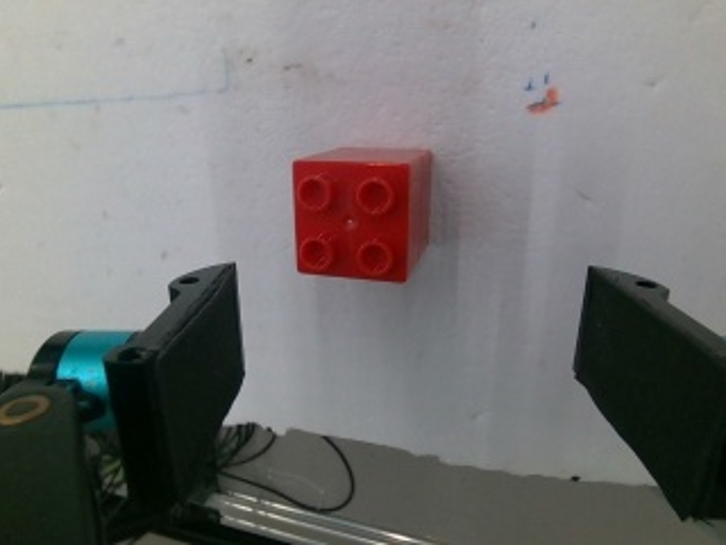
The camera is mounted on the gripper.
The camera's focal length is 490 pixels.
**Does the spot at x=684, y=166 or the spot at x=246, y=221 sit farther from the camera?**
The spot at x=246, y=221, I'd say.

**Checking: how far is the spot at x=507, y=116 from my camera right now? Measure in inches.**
Somewhere near 6 in.

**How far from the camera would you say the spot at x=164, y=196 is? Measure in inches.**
Roughly 7 in from the viewpoint.

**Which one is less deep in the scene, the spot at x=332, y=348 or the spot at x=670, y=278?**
The spot at x=670, y=278 is the nearer one.

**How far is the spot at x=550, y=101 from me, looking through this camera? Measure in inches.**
Its depth is about 6 in.

